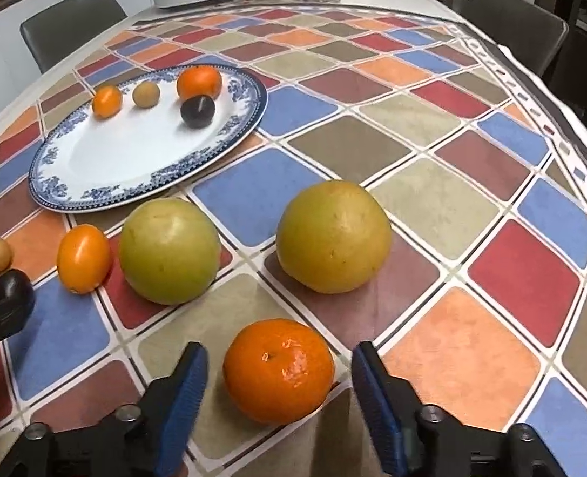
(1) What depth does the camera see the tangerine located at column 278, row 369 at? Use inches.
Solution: The tangerine located at column 278, row 369 sits about 4.0 in away.
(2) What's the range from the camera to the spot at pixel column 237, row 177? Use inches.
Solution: About 8.3 in.
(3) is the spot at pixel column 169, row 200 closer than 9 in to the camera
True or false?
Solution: true
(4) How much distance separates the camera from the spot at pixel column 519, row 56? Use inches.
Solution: Its depth is about 17.8 in.
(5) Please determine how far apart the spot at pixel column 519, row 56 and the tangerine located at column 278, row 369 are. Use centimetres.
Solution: About 68.2 cm apart.
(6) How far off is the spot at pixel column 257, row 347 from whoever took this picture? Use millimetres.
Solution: Looks like 107 mm.
